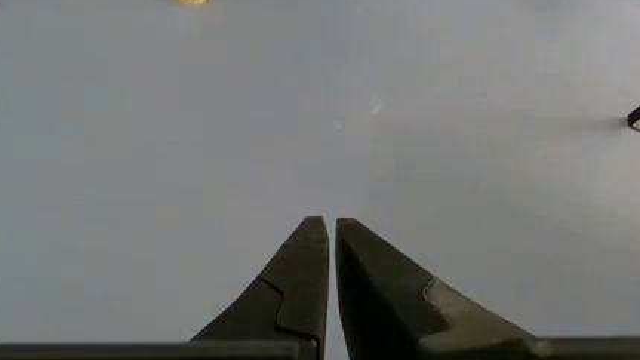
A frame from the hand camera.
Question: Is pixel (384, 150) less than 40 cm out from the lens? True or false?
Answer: true

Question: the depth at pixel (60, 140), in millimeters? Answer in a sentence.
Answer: Pixel (60, 140) has a depth from the camera of 239 mm.

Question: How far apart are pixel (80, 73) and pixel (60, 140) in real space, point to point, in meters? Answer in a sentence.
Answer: In the real scene, pixel (80, 73) and pixel (60, 140) are separated by 0.047 m, point to point.

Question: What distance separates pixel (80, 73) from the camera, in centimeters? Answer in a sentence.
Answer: The distance from the camera to pixel (80, 73) is 26.4 cm.

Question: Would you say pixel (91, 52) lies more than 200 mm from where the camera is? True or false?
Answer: true

